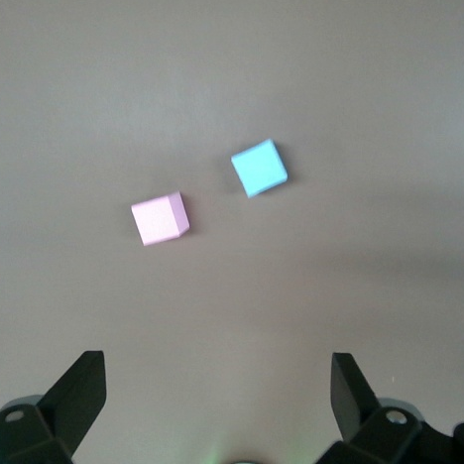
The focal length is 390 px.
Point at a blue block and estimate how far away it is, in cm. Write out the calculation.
Location: (260, 167)
Edges: (250, 148), (269, 189)
Size in pixels = √((269 - 250)² + (189 - 148)²) = 45 px
Real size ≈ 6.2 cm
Distance from the camera = focal length · real size / size in pixels = 390 · 6.2 / 45 = 53.7 cm
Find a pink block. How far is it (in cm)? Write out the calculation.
Location: (161, 218)
Edges: (137, 226), (185, 212)
Size in pixels = √((185 - 137)² + (226 - 212)²) = 50 px
Real size ≈ 7.6 cm
Distance from the camera = focal length · real size / size in pixels = 390 · 7.6 / 50 = 59.3 cm
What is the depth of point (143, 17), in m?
0.576
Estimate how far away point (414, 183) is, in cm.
57.2
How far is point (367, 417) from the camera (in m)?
0.115
